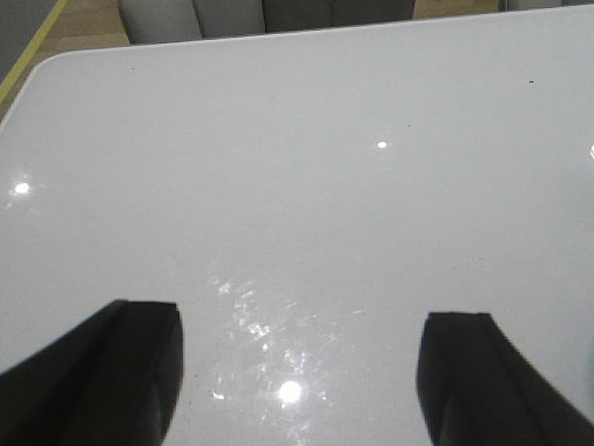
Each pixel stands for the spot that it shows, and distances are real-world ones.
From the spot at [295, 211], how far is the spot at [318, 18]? 60.6 centimeters
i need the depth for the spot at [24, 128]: 68.9 centimeters
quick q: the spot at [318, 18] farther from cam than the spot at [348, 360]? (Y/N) Y
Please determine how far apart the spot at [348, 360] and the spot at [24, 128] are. 49.7 centimeters
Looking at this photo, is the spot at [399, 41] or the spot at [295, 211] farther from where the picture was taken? the spot at [399, 41]
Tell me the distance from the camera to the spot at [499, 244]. 48.7 centimeters
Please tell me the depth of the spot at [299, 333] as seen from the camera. 44.1 centimeters
